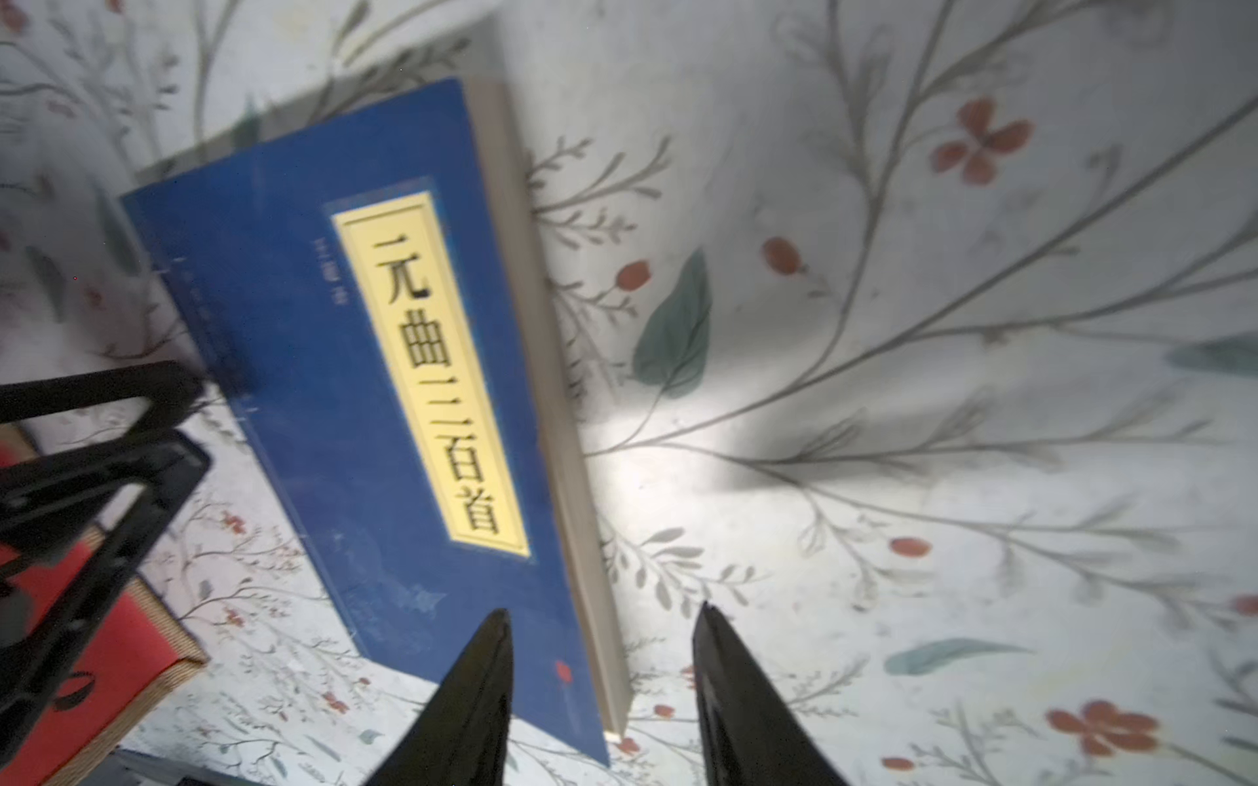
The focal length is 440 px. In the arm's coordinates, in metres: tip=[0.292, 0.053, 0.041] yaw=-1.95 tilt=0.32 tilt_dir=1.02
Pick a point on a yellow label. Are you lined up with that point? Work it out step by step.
Yellow label: pixel (437, 383)
Going straight down, the gripper lands at: (654, 520)
Gap right in the picture ~ -0.055 m
Gap up in the picture ~ 0.040 m
Picture right, in the arm's axes = (cos(yaw), sin(yaw)) = (cos(-1.95), sin(-1.95)) = (-0.370, -0.929)
Picture up, in the arm's axes = (-sin(yaw), cos(yaw)) = (0.929, -0.370)
Move = gap right * picture right + gap up * picture up = -0.055 * (-0.370, -0.929) + 0.040 * (0.929, -0.370) = (0.058, 0.036) m
Target = tip + move = (0.292, 0.053) + (0.058, 0.036) = (0.350, 0.089) m
Length of the move = sqrt(0.058**2 + 0.036**2) = 0.068 m
Lined up (within 0.02 m)? 0.068 >= 0.02, so no
